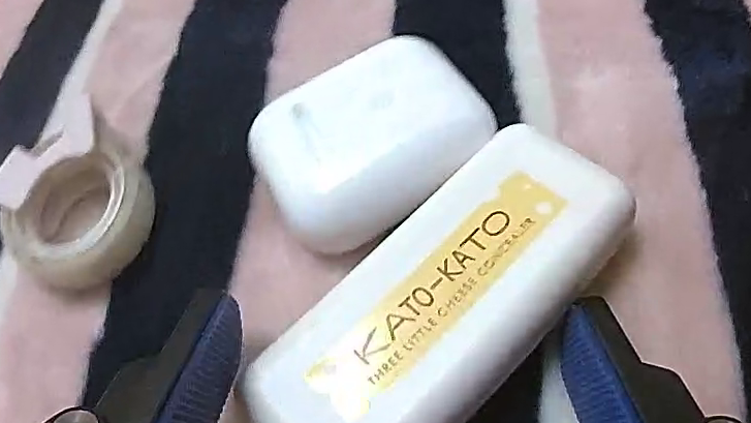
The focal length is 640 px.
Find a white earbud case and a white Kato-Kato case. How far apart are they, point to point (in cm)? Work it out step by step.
White earbud case: at (368, 141), depth ~ 13.5 cm
White Kato-Kato case: at (440, 311), depth ~ 10.8 cm
Offset across the image ~ 3.2 cm
Depth offset = 13.5 - 10.8 = 2.7 cm
Total distance = sqrt(offset across the image**2 + depth offset**2) = sqrt(3.2**2 + 2.7**2) = 4.2 cm
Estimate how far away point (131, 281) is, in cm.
13.8
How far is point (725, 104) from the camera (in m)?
0.142
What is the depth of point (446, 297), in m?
0.109
